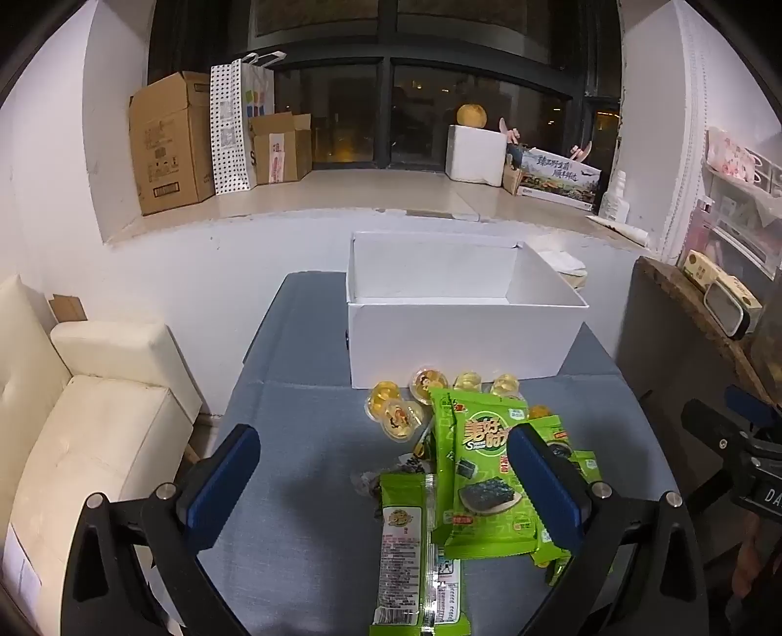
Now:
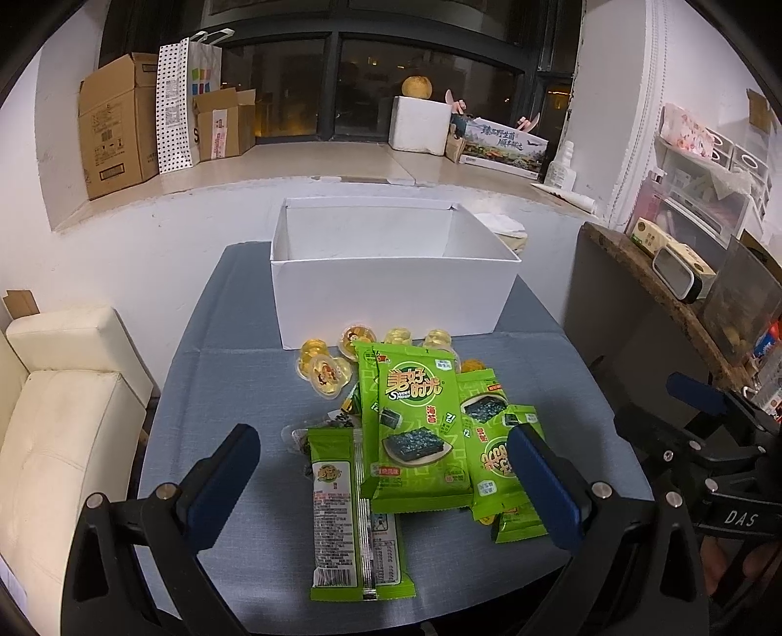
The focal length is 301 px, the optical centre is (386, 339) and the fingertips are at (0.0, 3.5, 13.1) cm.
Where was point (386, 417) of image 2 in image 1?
[463, 467]
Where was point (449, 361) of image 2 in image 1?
[522, 411]
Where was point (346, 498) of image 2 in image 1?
[416, 543]
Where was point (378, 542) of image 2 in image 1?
[442, 584]
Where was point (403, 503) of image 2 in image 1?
[473, 549]
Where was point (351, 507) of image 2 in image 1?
[420, 551]
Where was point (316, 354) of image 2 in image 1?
[388, 397]
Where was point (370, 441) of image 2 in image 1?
[445, 489]
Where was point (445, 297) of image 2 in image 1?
[516, 343]
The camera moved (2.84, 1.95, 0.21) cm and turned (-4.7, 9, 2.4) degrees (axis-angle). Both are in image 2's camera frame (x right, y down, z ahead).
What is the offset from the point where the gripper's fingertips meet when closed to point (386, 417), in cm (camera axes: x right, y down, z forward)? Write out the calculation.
Match in image 1: (463, 467)
Lens distortion: too large to triangulate
Depth ≈ 22.9 cm
Right of the camera ≈ 0.0 cm
Down from the camera ≈ 6.1 cm
Offset = (right, down, depth) - fingertips = (0.0, 6.1, 22.9) - (0.0, 3.5, 13.1) = (0.0, 2.6, 9.8) cm
If I closed now, would that point be between the fingertips? no
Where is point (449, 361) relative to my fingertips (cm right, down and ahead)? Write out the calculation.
Match in image 1: (522, 411)
Lens distortion: too large to triangulate
Depth ≈ 27.7 cm
Right of the camera = (x - centre x) × depth / focal length = (449 - 386) × 27.7 / 301 = 5.8 cm
Down from the camera = (y - centre y) × depth / focal length = (361 - 339) × 27.7 / 301 = 2.0 cm
Offset = (right, down, depth) - fingertips = (5.8, 2.0, 27.7) - (0.0, 3.5, 13.1) = (5.8, -1.5, 14.6) cm
If I closed now, would that point be between the fingertips? no
